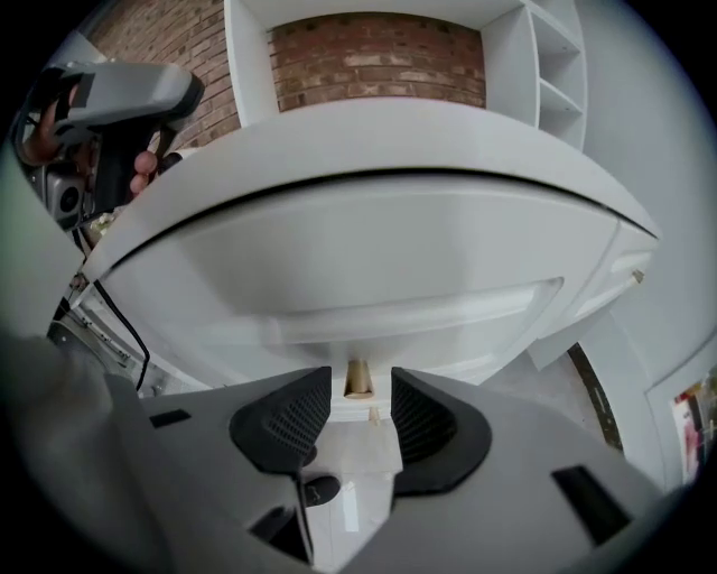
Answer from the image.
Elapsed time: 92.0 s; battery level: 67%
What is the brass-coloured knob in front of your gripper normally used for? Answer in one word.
Pulling
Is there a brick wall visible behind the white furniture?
Yes, a brick wall is visible behind it.
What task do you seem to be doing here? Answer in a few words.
Gripping a knob on white furniture
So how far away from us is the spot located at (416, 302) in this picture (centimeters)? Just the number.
7.9
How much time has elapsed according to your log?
The elapsed time is 92.0 s.
